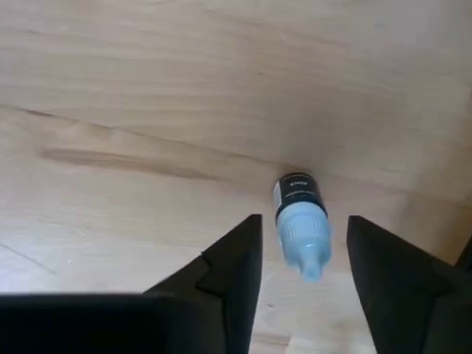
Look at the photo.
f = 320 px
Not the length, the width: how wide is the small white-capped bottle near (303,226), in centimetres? 1.6 cm
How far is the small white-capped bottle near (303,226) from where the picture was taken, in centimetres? 9.9 cm
